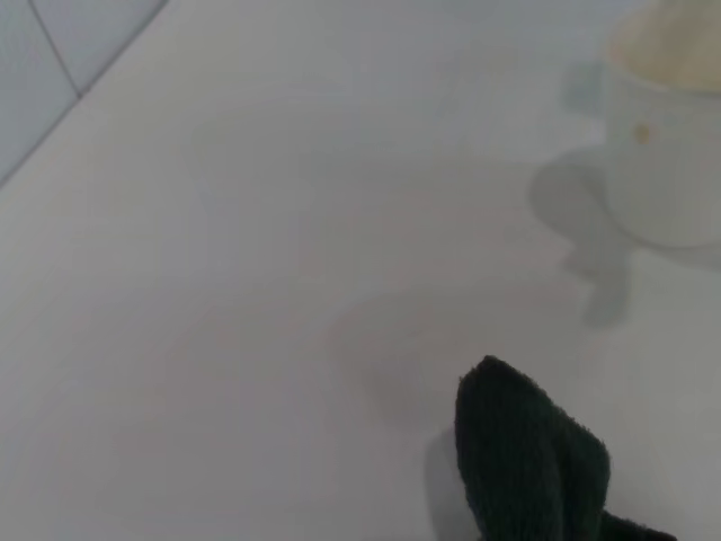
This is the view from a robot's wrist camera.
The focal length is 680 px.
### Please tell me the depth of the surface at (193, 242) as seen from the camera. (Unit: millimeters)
About 337 mm

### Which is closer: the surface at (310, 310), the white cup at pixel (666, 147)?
The white cup at pixel (666, 147)

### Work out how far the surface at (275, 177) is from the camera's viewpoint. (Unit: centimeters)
About 36.4 cm

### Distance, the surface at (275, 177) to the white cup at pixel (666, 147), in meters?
About 0.192 m

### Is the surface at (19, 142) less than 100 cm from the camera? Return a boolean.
True

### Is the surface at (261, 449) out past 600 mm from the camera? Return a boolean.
False

